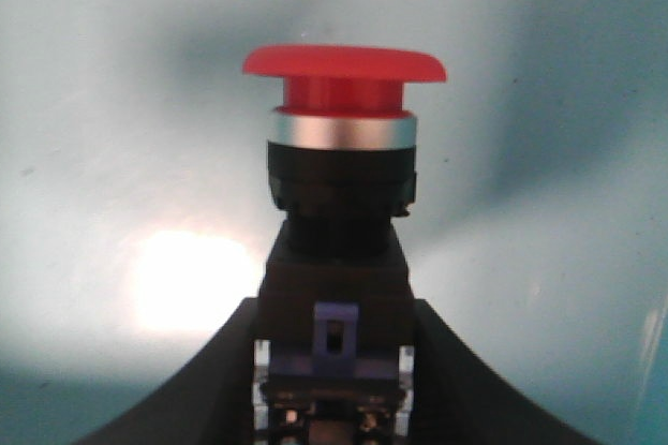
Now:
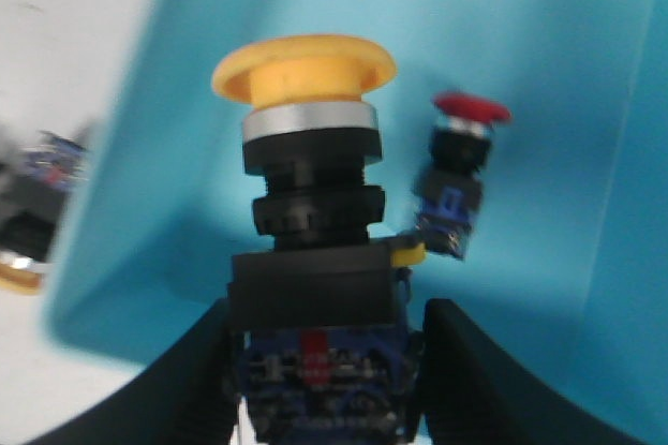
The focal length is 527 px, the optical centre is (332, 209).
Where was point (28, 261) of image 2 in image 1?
out of view
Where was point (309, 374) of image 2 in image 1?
moved
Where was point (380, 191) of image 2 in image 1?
moved
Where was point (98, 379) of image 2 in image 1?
out of view
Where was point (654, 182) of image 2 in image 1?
out of view
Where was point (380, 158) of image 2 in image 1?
moved
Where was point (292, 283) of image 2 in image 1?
moved
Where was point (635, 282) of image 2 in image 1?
out of view
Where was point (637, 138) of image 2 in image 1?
out of view
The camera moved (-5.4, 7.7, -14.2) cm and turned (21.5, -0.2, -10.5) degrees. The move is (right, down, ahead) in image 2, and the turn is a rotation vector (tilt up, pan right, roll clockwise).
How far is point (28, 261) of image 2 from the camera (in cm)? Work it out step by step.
Match in image 1: out of view, so can't triangulate
Estimated depth ≈ 26.0 cm
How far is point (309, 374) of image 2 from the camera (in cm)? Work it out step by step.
Match in image 1: it moved, so can't triangulate
Estimated depth ≈ 9.3 cm
